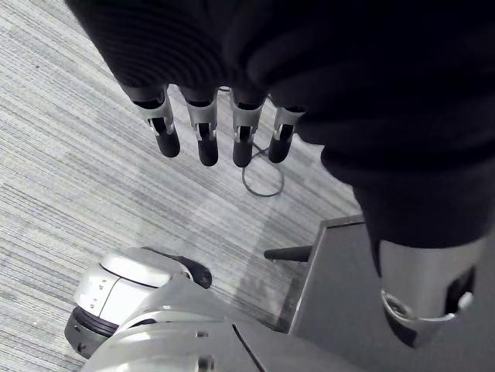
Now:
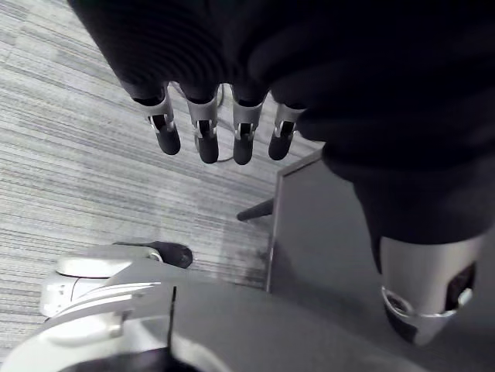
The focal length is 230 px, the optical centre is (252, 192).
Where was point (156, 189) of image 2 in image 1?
[196, 207]
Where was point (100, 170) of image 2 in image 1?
[152, 177]
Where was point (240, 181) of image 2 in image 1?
[275, 219]
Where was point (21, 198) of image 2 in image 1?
[77, 184]
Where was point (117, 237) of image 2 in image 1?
[148, 242]
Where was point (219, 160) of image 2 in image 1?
[258, 194]
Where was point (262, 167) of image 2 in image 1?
[300, 211]
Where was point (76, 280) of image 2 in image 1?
[117, 278]
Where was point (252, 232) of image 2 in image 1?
[275, 274]
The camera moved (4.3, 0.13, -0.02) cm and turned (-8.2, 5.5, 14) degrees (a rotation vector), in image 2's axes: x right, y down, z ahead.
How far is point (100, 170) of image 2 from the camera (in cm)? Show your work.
Same point in image 1: (152, 177)
Lens distortion: small
Corrected for the turn = (152, 177) rotated by (8.2, -5.5, -14) degrees = (118, 171)
Parallax in x = 118 - 100 = 18 px
Pixels from centre = 118 - 252 = -134 px
Depth = (focal length · move right - pixels from centre · move ahead) / parallax = (230 · 4.3 - (-134) · (-0.02)) / 18 = (989 - 2.68) / 18 = 986.32 / 18 = 54.8 cm
